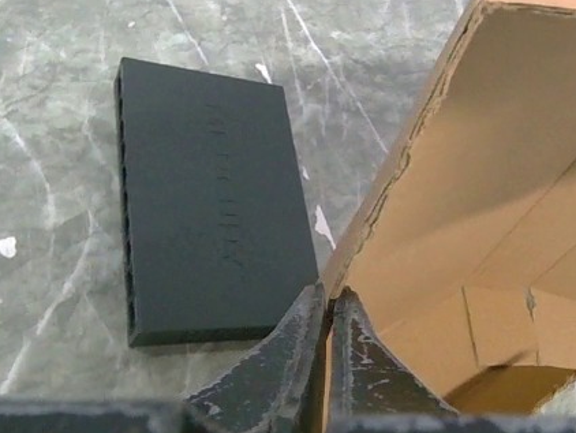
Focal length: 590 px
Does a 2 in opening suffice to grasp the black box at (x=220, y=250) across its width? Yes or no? no
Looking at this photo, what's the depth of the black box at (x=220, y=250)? I'd estimate 12.1 in.
